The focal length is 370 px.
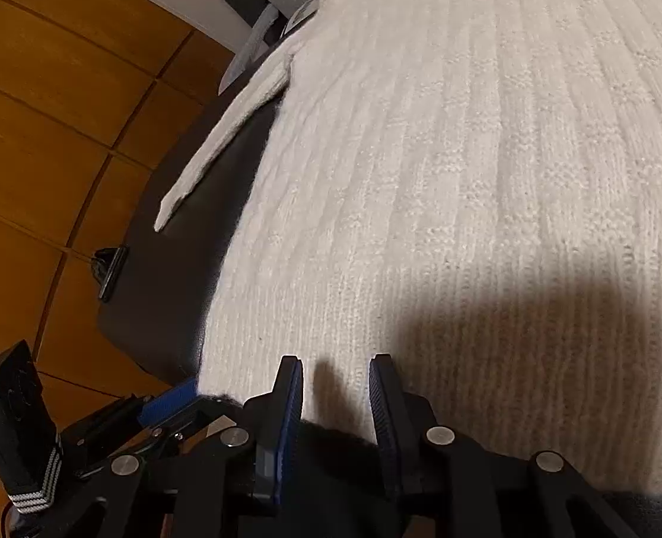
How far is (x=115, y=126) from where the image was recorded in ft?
3.44

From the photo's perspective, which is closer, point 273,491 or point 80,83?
point 273,491

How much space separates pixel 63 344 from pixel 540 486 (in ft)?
3.89

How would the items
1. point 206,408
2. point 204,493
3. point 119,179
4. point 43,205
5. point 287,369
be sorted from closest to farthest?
point 204,493, point 287,369, point 206,408, point 43,205, point 119,179

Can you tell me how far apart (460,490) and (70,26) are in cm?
168.7

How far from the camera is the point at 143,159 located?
111.7cm

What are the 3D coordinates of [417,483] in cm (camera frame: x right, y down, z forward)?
(2.0, 4.8, 7.0)

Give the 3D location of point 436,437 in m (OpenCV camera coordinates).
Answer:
(0.026, 0.041, 0.079)

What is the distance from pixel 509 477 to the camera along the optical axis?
0.224 feet

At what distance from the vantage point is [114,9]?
104.2 centimetres

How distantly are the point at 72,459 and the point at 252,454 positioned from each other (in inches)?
7.99

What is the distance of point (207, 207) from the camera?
1.271 ft

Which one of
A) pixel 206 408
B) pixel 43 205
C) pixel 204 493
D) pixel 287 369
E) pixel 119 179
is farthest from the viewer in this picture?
pixel 119 179

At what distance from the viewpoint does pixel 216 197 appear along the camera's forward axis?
0.38 meters

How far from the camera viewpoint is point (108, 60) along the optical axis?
103.2 centimetres

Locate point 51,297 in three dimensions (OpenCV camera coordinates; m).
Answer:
(-0.839, 0.083, 0.852)

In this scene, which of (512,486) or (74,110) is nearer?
(512,486)

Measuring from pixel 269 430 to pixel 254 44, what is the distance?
105.2cm

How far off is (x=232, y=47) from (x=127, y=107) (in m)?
0.64

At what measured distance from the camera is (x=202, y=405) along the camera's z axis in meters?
0.20

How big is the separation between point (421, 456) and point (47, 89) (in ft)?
4.78

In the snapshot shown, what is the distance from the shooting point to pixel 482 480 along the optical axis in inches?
2.49

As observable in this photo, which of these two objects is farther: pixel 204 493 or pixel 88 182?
pixel 88 182
